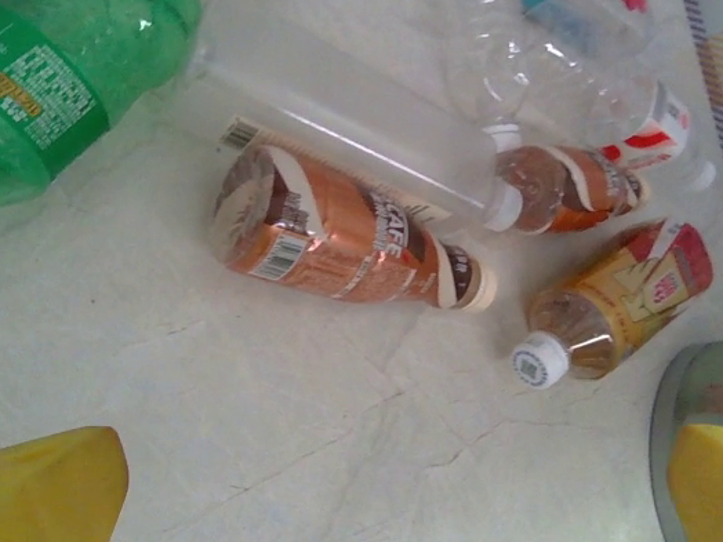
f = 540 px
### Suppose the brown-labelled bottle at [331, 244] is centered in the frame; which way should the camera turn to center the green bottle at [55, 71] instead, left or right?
left

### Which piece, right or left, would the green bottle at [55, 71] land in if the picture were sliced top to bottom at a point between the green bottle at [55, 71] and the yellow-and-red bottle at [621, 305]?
left

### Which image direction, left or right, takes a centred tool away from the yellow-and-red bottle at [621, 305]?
left

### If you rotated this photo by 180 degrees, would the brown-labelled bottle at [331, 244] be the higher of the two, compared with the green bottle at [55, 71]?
yes

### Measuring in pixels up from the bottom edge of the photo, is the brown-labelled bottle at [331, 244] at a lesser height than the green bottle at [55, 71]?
yes

